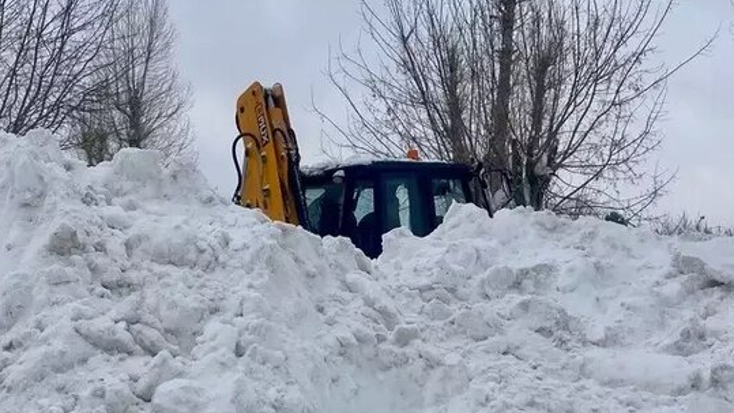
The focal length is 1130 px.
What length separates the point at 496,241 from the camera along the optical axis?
314 inches

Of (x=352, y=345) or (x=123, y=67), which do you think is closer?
(x=352, y=345)

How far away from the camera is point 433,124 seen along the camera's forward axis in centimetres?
1828

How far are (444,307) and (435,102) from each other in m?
11.7

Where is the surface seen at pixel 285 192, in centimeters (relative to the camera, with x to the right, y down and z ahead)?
(-73, -12, 1001)

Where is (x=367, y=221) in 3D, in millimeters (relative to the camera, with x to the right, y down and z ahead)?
(-8, 145, 10848)

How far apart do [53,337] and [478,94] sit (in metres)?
13.0

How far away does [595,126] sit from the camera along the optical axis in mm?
17119

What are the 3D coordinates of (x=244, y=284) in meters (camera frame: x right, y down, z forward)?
(-0.65, 0.41, 5.95)

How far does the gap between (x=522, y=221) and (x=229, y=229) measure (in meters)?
2.55

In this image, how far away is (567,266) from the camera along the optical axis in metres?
7.43

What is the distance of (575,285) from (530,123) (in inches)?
401

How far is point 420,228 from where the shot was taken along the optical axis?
10.8 meters

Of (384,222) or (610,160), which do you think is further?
(610,160)

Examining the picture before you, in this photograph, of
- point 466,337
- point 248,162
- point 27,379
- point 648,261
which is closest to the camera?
point 27,379

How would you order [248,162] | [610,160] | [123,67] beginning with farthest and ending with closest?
[123,67]
[610,160]
[248,162]

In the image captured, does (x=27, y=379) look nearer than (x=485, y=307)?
Yes

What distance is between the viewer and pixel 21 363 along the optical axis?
17.2 feet

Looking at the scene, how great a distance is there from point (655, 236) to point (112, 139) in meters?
18.2

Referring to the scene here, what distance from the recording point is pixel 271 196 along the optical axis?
32.8 ft

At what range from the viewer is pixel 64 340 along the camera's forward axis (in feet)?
17.5

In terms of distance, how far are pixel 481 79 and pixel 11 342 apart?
42.9ft

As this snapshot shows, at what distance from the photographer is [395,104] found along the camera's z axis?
60.9 feet
